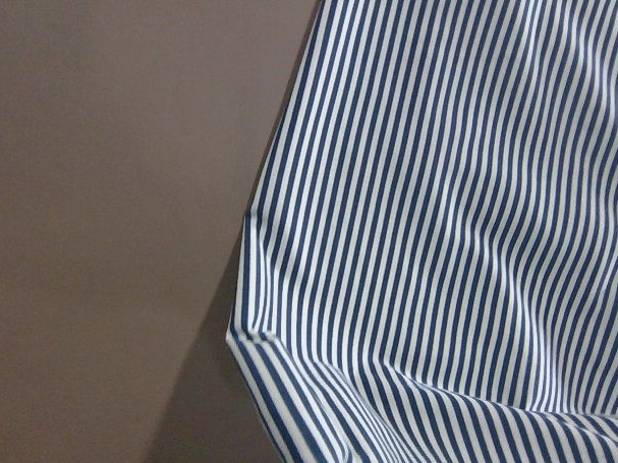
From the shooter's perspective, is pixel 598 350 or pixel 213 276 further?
pixel 598 350

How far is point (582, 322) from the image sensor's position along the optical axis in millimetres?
283

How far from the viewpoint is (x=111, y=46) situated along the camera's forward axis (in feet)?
0.742

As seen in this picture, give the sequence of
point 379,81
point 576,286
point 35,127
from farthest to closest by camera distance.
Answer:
point 576,286 → point 379,81 → point 35,127

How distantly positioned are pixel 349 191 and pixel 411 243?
4.5 cm

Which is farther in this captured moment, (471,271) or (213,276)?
(471,271)

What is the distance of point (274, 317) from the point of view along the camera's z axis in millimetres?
223

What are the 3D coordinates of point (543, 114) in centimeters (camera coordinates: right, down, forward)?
(13.4, -6.7, 27.2)

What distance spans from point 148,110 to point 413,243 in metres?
0.152

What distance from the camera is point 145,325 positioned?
23.0 centimetres

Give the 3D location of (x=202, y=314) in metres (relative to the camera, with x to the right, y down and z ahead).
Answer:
(-0.053, 0.042, 0.235)

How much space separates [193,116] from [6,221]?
10.1 centimetres

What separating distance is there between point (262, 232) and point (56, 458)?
5.78 inches

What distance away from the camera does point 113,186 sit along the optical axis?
0.745ft

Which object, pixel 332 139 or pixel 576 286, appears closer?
pixel 332 139

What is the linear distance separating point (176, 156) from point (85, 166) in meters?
0.043

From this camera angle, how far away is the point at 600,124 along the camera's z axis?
276 mm

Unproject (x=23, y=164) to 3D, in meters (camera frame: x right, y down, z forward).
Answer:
(-0.134, -0.032, 0.221)

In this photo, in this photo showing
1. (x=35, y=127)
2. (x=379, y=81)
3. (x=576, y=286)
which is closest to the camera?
(x=35, y=127)

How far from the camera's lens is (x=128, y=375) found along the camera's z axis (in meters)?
0.229

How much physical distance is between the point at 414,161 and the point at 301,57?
8.0cm

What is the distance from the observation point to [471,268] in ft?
0.870

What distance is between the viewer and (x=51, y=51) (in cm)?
22.2
